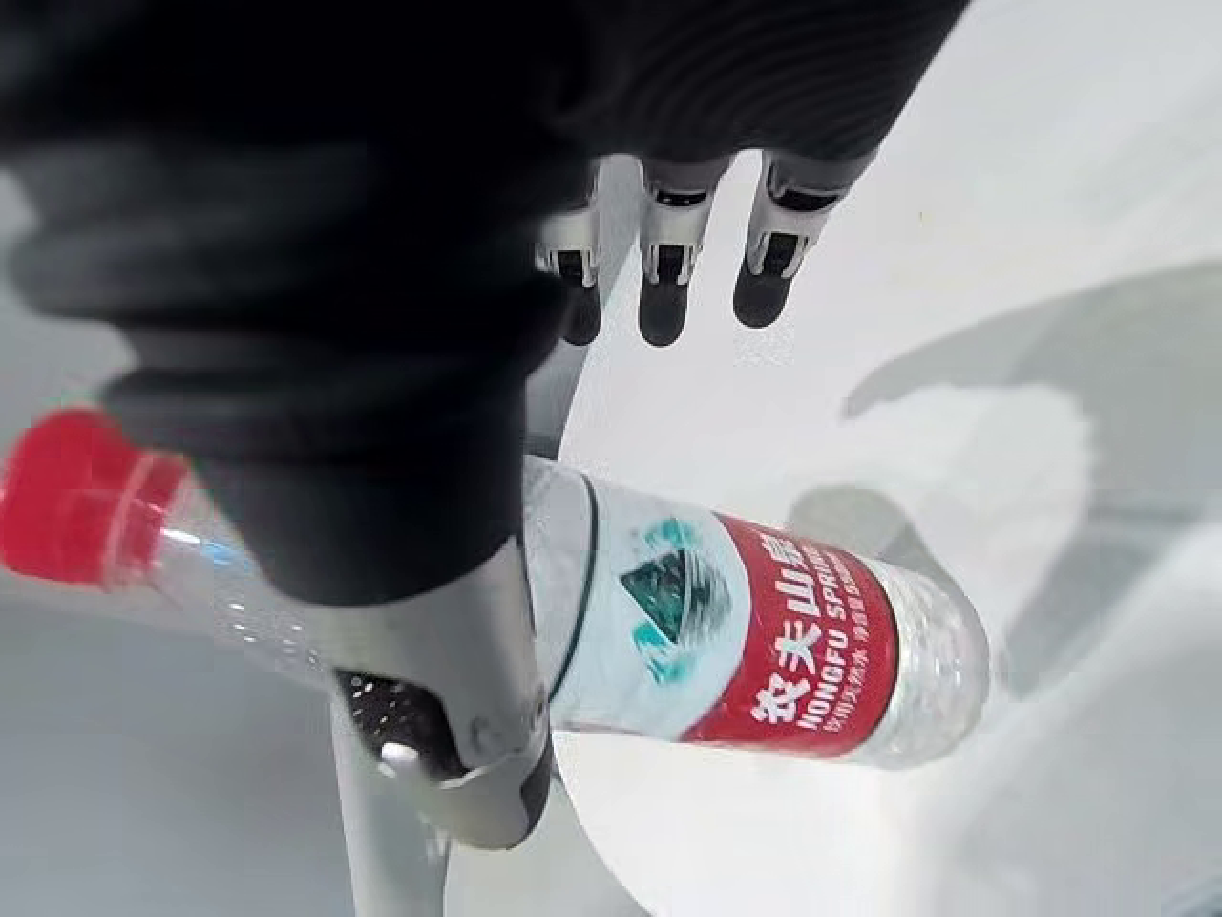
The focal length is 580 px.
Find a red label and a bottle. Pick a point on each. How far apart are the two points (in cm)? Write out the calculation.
Red label: at (808, 692), depth ≈ 13.1 cm
Bottle: at (694, 625), depth ≈ 12.1 cm
Gap across the image ≈ 3.3 cm
Depth gap = 13.1 - 12.1 = 1.0 cm
Distance = √(gap across the image² + depth gap²) = √(3.3² + 1.0²) = 3.4 cm
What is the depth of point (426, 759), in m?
0.07
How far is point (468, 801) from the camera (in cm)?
8.0
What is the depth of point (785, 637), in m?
0.13
